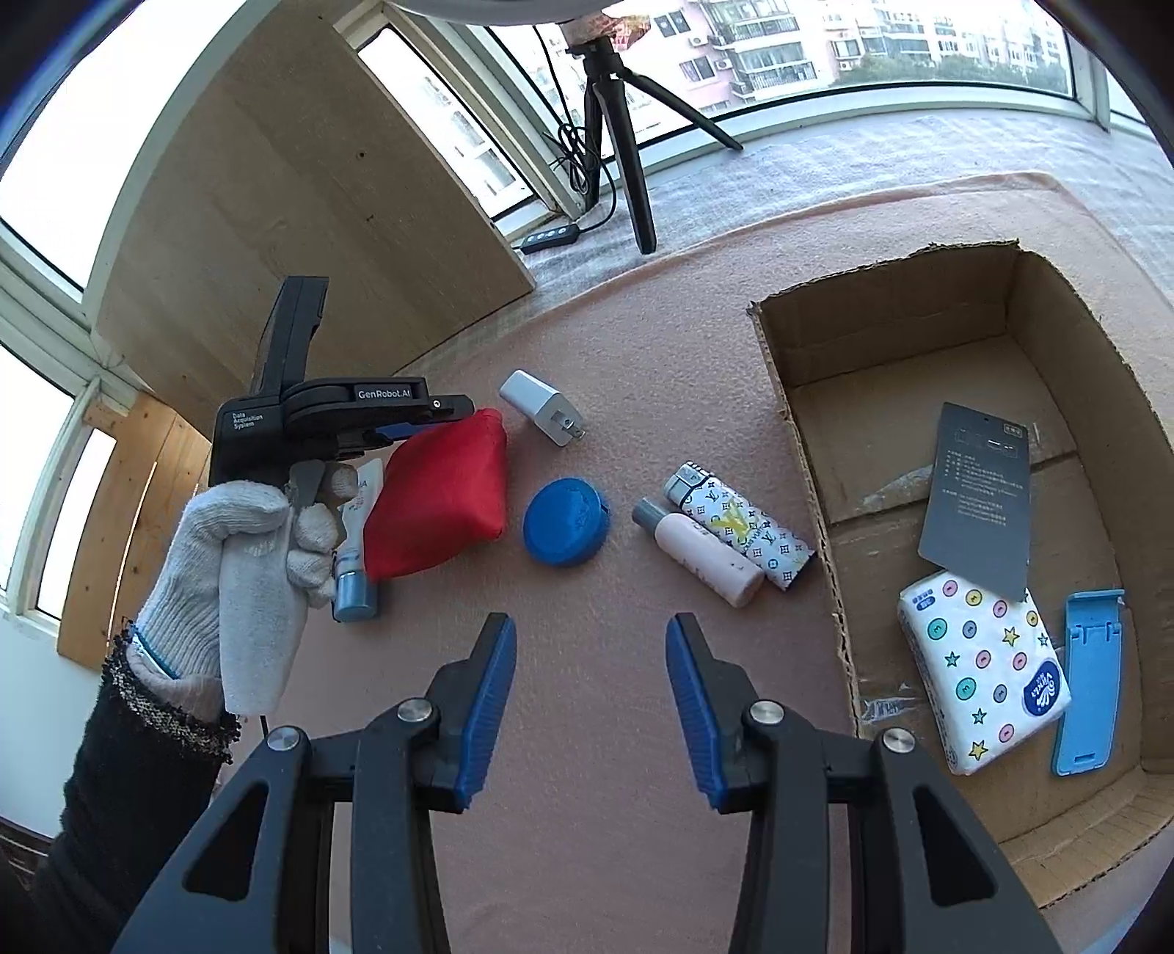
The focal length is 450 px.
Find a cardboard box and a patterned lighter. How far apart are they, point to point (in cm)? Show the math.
Cardboard box: at (866, 352), depth ≈ 18.8 cm
Patterned lighter: at (715, 505), depth ≈ 20.8 cm
Gap across the image ≈ 11.1 cm
Depth gap = 20.8 - 18.8 = 2.0 cm
Total distance = √(gap across the image² + depth gap²) = √(11.1² + 2.0²) = 11.3 cm
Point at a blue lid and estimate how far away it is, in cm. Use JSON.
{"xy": [564, 528], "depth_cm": 24.2}
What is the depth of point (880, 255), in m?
0.22
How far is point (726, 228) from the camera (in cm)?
29.9
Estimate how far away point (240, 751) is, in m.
0.36
